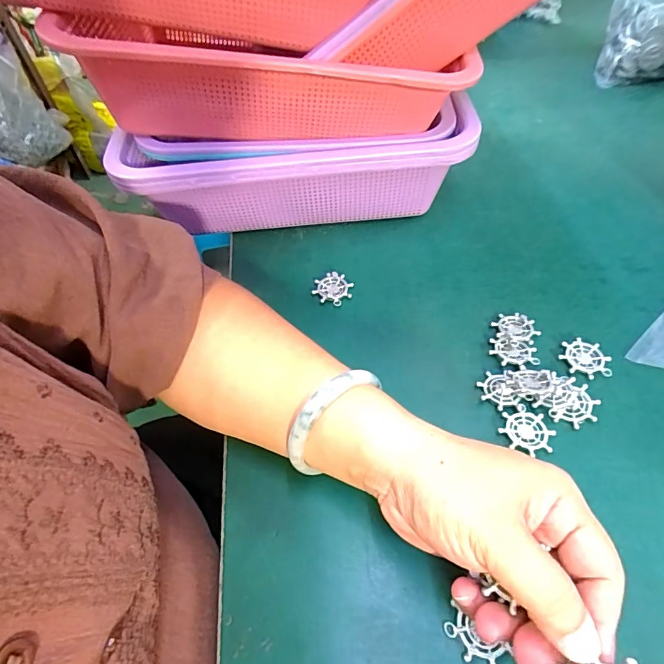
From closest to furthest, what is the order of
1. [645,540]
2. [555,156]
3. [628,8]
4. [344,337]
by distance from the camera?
[645,540], [344,337], [555,156], [628,8]

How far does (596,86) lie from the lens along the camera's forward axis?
575 millimetres

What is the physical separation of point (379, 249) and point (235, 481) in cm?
23.3

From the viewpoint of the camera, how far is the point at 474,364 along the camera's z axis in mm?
317

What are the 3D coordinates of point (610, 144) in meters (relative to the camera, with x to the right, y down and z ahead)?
(0.317, -0.214, 0.491)

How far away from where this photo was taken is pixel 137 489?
0.215m

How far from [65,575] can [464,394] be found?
0.245 meters

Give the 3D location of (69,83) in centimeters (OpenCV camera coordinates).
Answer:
(-89.1, -84.6, 144.6)

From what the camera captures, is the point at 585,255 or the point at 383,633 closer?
the point at 383,633

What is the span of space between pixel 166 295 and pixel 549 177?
1.341 feet

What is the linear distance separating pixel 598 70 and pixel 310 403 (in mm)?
650

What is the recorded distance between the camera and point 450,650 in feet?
0.711

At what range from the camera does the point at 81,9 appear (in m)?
0.267

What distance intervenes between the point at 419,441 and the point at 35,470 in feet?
0.526

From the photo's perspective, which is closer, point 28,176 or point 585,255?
point 28,176

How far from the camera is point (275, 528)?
254 millimetres

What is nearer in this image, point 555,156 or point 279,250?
point 279,250

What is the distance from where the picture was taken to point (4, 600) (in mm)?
142

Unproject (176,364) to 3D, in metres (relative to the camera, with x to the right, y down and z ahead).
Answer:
(-0.093, 0.019, 0.256)

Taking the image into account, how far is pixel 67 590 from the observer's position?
0.160 m

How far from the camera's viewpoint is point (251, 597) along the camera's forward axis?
0.773 ft

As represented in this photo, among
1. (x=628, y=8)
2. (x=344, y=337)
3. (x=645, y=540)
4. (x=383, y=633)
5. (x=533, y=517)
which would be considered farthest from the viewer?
(x=628, y=8)

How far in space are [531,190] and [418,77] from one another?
208 millimetres
